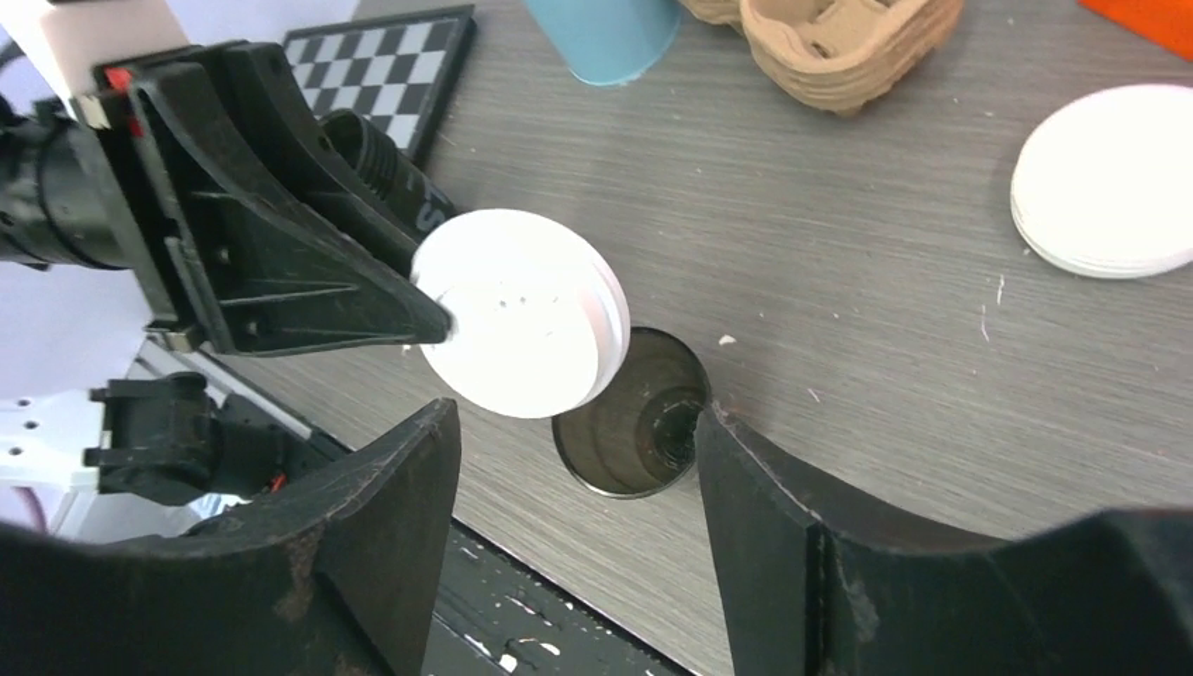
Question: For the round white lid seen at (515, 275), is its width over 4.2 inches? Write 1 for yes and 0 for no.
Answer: 0

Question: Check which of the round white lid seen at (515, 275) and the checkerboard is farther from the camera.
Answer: The checkerboard.

